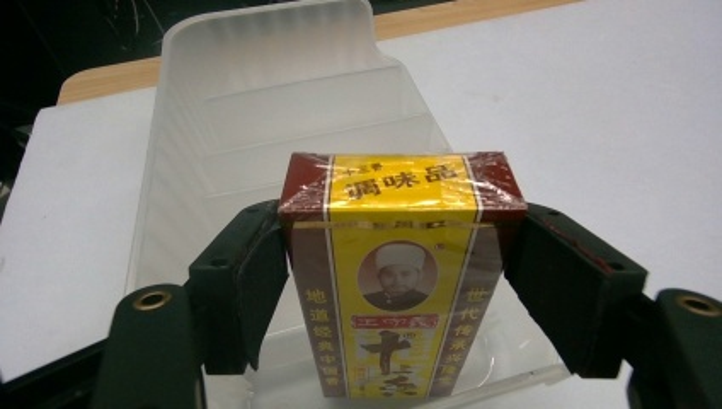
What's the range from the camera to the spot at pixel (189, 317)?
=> About 61 mm
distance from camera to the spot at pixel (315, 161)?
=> About 93 mm
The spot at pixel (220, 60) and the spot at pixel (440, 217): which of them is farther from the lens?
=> The spot at pixel (220, 60)
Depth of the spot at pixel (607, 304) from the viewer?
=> About 65 mm
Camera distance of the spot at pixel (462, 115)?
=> About 299 mm
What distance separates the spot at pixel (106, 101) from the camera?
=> About 320 mm
